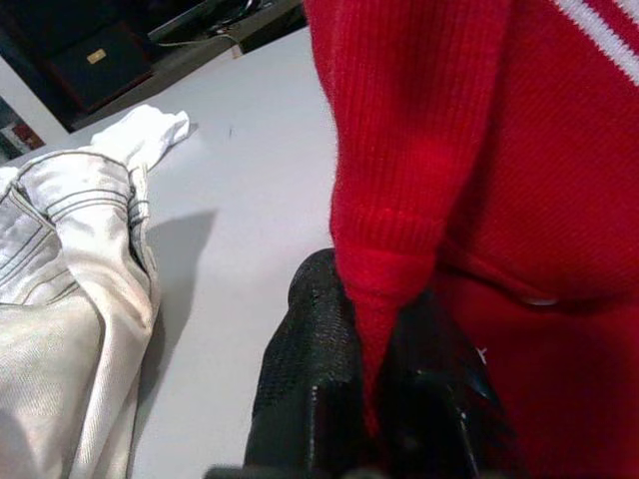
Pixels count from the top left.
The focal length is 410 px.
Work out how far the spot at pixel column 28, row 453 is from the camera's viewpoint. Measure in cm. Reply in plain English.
Roughly 16.3 cm.

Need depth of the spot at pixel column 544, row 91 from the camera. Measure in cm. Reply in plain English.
7.0 cm or so.

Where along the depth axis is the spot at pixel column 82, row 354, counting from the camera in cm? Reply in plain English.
That's 20.2 cm.

